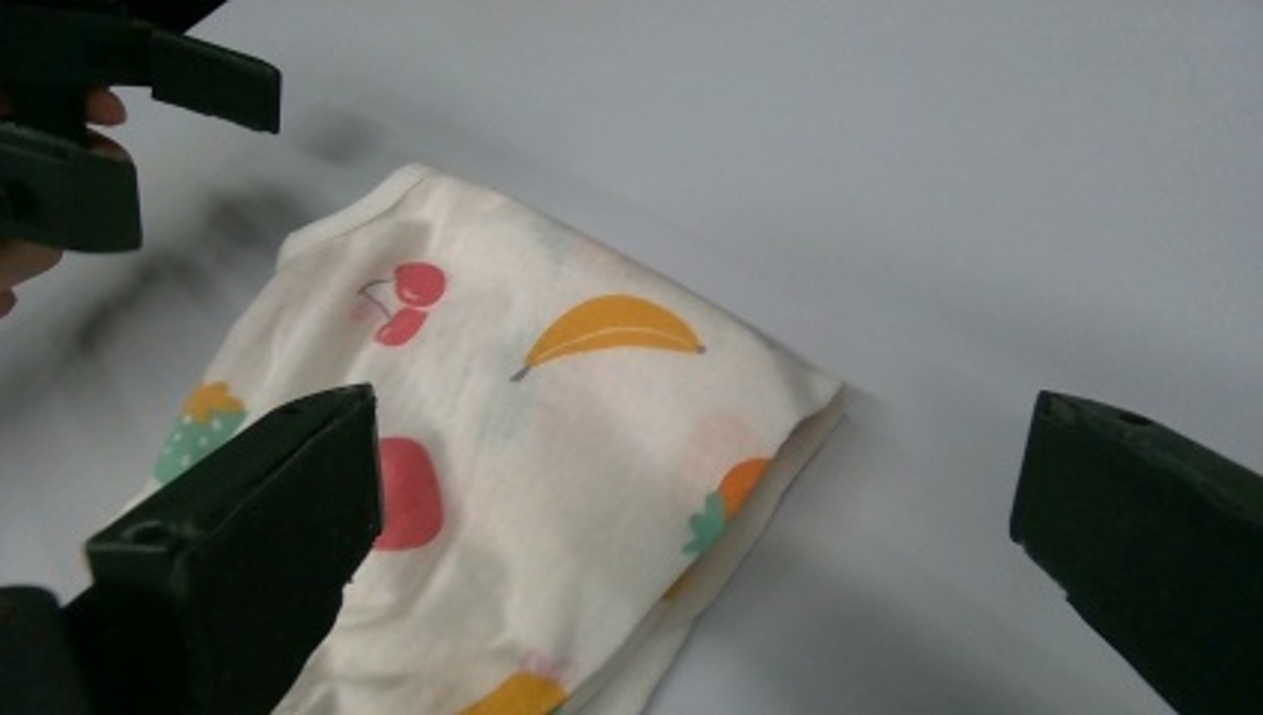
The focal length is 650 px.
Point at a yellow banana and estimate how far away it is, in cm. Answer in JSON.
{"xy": [606, 329], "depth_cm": 15.5}
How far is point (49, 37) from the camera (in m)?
0.193
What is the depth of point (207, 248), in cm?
26.5
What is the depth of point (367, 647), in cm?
12.1
